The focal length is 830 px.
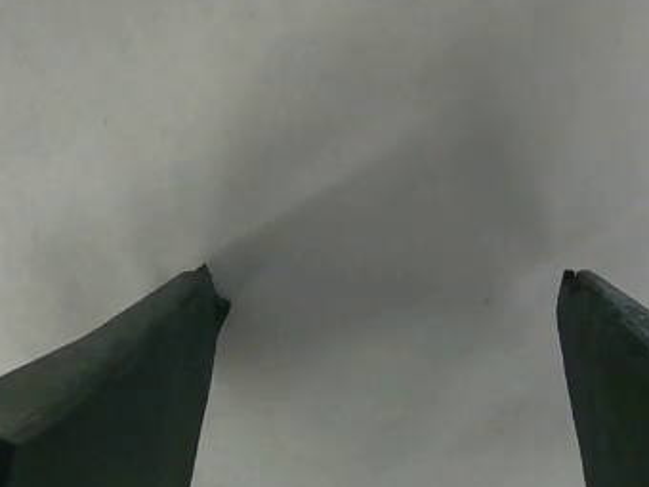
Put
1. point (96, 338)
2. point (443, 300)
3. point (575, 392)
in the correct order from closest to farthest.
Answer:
point (96, 338) → point (575, 392) → point (443, 300)

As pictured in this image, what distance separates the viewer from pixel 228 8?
0.140 m

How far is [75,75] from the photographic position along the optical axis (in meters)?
0.142

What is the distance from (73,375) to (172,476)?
33 mm

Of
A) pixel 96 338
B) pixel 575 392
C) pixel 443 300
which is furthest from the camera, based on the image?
pixel 443 300

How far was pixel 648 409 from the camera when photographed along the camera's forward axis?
96mm

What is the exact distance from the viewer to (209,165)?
14.8cm

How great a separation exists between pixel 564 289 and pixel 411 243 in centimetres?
2.9

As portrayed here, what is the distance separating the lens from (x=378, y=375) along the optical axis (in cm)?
16.1

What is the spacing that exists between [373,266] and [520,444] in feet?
0.162

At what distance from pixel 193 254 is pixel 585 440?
0.244ft

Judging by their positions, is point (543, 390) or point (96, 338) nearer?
point (96, 338)

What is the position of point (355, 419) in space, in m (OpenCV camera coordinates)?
(0.007, 0.034, 0.163)

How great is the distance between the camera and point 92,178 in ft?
0.482

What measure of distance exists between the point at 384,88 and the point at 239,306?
1.89 inches

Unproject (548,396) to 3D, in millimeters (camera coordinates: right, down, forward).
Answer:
(45, 31, 165)

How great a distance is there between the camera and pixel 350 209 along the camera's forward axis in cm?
15.2

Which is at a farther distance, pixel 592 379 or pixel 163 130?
pixel 163 130

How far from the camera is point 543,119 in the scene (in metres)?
0.150

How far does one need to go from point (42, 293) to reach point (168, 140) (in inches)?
1.41

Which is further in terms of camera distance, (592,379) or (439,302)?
(439,302)

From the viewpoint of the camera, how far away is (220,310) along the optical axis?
0.507ft

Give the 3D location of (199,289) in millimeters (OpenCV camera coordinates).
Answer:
(-20, 7, 139)
